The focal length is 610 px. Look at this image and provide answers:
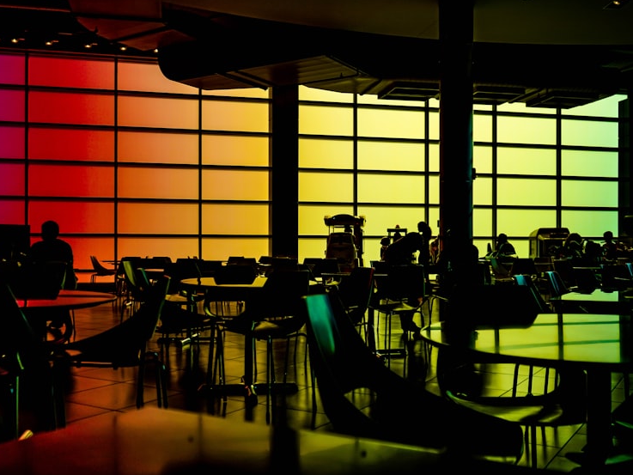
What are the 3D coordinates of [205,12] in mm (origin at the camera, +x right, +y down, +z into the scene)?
(-1811, -3677, 10051)

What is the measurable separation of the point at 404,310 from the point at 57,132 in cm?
891

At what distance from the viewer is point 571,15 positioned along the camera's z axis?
28.4 ft

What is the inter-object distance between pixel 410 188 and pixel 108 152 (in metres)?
6.38

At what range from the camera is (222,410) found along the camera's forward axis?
12.5 feet

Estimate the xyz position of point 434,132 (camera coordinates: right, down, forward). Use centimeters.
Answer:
(265, -236, 1373)

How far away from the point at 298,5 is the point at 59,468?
8476 mm

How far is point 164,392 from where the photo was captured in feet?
10.8

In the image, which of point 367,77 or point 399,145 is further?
point 399,145

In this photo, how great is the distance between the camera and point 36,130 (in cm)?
1172

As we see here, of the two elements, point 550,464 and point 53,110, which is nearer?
point 550,464

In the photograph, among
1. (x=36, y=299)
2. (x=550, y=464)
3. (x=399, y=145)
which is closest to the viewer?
(x=550, y=464)

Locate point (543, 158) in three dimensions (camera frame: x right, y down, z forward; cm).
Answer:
(530, -184, 1420)

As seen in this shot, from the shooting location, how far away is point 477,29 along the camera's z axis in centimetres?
940

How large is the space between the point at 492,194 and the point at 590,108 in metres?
3.44

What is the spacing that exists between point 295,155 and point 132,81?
3.59m

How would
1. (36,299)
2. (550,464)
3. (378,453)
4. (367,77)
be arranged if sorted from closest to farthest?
(378,453) < (550,464) < (36,299) < (367,77)

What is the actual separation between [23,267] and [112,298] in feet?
2.05

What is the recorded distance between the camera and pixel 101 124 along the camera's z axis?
475 inches

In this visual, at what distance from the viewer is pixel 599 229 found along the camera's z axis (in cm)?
1464

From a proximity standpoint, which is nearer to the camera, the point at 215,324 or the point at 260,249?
the point at 215,324

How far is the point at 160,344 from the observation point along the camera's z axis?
6374 mm

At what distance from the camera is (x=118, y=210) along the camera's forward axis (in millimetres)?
12124
